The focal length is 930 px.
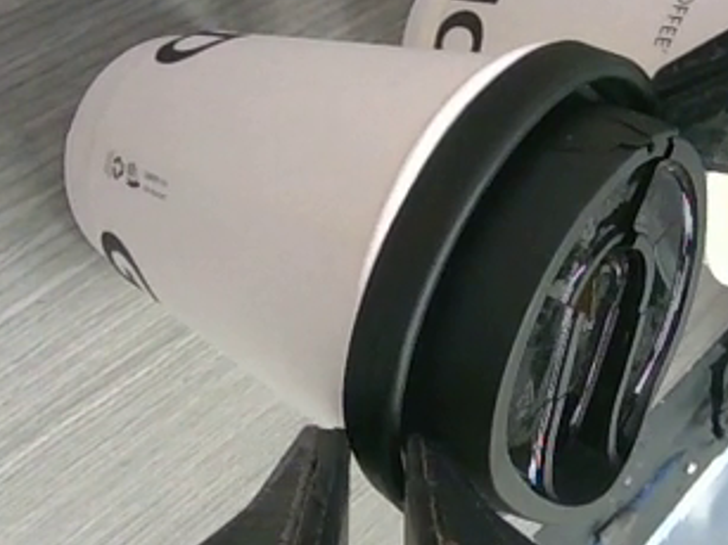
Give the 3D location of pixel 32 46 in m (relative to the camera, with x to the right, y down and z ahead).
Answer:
(-0.070, -0.048, 0.202)

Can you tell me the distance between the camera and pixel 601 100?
15.5cm

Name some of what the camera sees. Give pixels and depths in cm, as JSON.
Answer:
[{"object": "black lid", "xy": [567, 325], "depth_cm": 15.3}]

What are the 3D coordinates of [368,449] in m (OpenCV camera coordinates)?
(0.001, 0.027, 0.143)

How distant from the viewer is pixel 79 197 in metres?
0.211

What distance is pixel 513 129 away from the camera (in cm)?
13.7

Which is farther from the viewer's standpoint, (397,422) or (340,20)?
(340,20)

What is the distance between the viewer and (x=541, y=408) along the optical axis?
0.153 metres

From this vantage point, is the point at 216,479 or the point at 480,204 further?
the point at 216,479

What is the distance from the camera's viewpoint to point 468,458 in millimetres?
136

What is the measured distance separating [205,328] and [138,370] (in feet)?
0.244

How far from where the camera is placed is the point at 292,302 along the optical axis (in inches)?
5.90

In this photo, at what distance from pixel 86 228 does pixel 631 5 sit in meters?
0.140

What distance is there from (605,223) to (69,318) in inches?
5.45

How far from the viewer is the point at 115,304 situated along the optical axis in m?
0.238

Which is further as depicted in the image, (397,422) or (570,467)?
(570,467)

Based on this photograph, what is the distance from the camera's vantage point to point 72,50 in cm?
20.9

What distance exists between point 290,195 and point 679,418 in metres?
0.451
